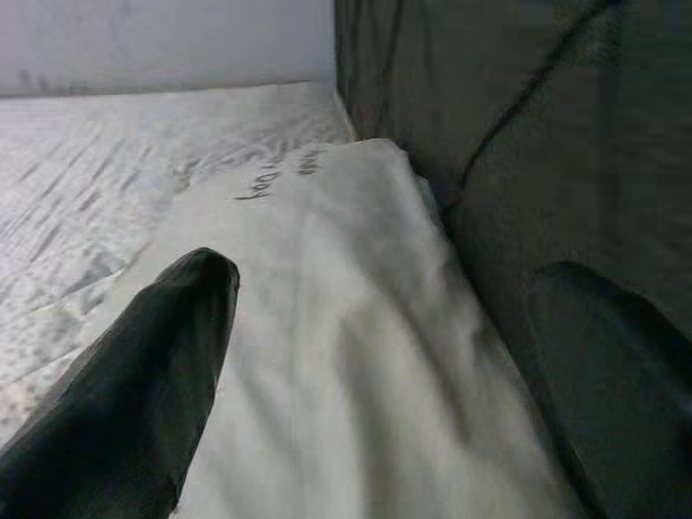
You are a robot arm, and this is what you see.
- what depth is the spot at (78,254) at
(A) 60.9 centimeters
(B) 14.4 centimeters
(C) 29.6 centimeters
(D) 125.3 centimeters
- A
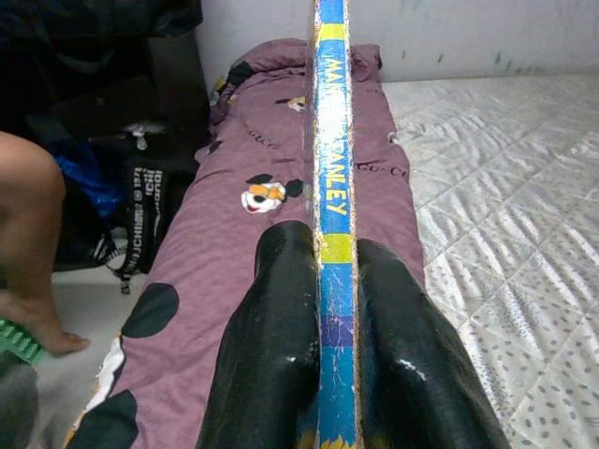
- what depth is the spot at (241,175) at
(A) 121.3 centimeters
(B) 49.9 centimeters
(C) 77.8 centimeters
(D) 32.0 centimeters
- C
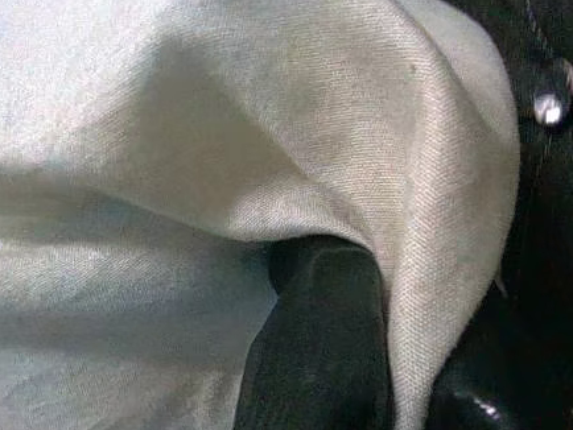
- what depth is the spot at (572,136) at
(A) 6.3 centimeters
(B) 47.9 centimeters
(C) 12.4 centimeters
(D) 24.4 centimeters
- C
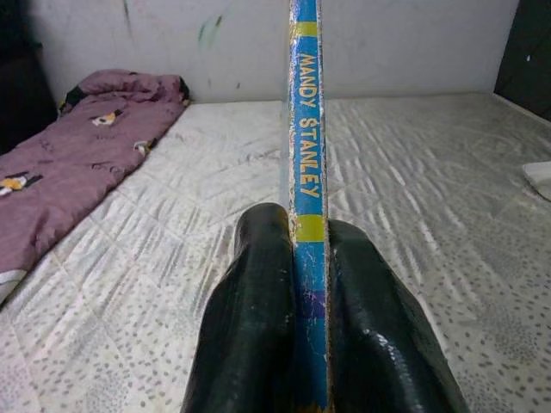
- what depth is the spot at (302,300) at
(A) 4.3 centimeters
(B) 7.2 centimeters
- B
